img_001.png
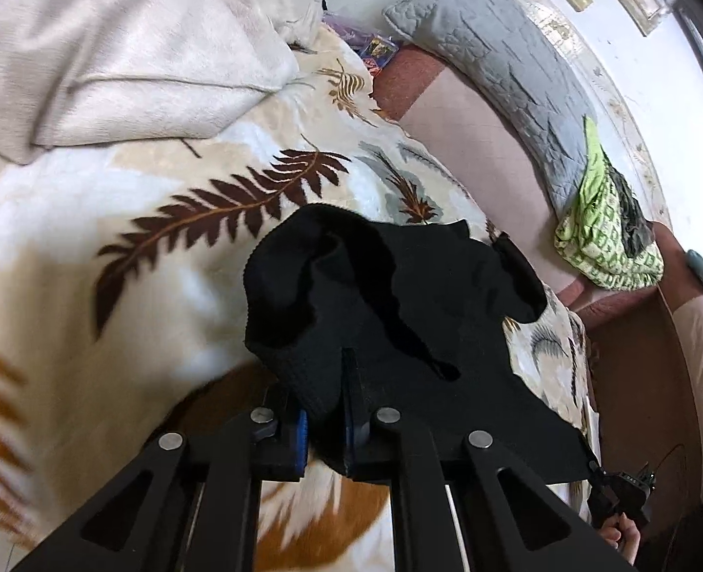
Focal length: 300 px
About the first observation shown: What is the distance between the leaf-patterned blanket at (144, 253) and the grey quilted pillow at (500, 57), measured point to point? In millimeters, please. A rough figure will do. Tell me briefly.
My estimate is 656 mm.
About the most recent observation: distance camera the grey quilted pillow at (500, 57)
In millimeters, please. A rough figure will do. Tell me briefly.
Somewhere near 410 mm.
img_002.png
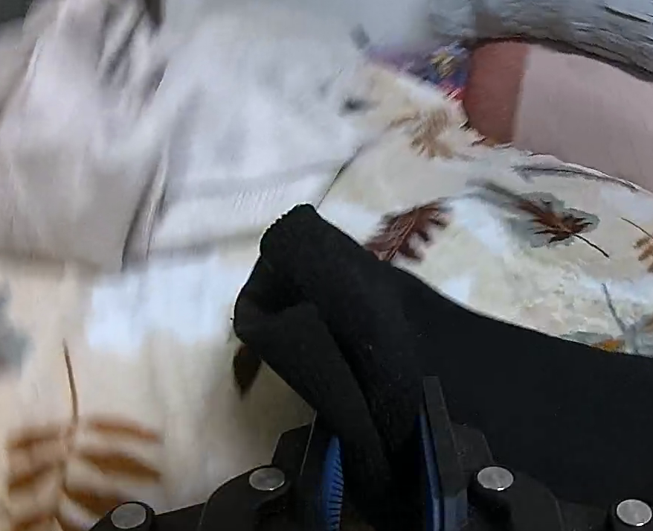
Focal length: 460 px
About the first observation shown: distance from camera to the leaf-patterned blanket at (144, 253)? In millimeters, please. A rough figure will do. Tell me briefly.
About 115 mm from the camera.
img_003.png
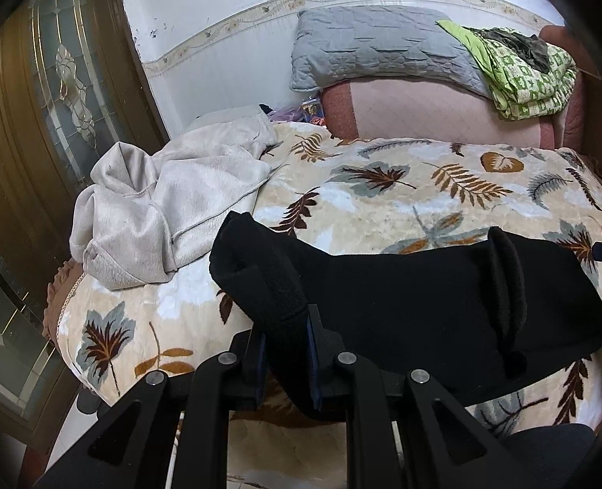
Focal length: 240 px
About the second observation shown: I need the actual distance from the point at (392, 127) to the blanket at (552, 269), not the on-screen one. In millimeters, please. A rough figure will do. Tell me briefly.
Around 299 mm.
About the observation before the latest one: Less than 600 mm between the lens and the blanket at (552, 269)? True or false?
True
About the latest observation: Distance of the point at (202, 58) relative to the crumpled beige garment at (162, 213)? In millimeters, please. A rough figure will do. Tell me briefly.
The distance is about 1035 mm.
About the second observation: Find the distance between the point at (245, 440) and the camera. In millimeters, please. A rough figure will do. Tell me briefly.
It's about 177 mm away.
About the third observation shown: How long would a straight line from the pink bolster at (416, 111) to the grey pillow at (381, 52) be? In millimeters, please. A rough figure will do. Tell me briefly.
187 mm or so.
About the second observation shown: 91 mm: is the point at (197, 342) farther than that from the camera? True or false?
True
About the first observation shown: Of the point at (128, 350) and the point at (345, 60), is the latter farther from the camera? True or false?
True
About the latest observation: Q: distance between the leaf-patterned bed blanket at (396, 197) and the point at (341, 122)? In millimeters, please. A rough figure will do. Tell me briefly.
It's about 404 mm.
